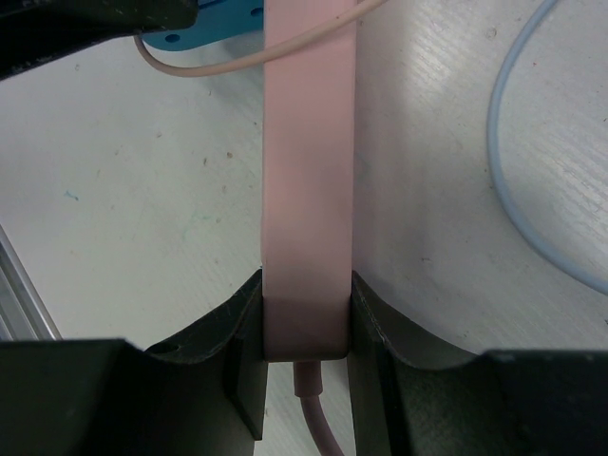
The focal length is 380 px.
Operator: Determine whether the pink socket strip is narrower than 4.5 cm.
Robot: Yes.
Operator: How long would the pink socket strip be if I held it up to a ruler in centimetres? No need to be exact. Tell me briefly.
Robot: Best guess, 9 cm.
